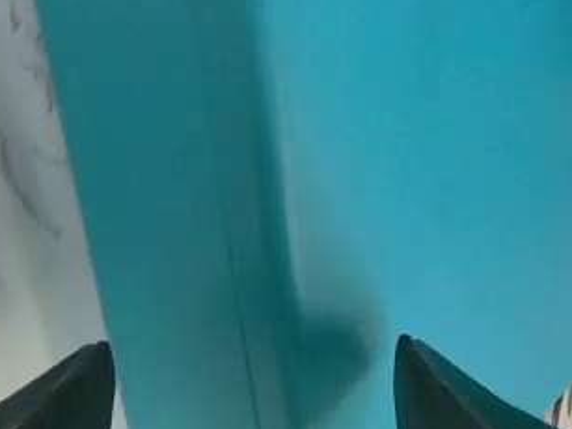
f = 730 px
Prompt: So which is further, the spot at 561,83 or the spot at 310,138?
Response: The spot at 561,83

Prompt: Which has the lower depth value, the spot at 369,41 or the spot at 429,316?
Response: The spot at 369,41

Prompt: the camera and the spot at 15,163 more than 7.1 centimeters apart? Return a boolean.
Response: True

Prompt: If you stretched a string from the spot at 429,316 straight to the spot at 369,41, how long would it be?
Response: 6.2 centimeters

